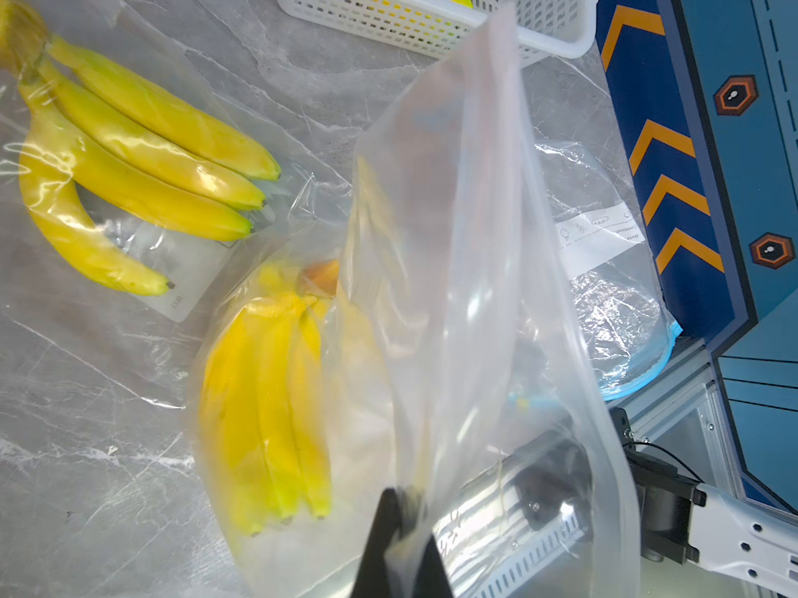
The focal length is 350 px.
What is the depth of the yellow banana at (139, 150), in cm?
27.8
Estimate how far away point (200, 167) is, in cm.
30.0
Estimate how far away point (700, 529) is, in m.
0.32
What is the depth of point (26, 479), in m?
0.28
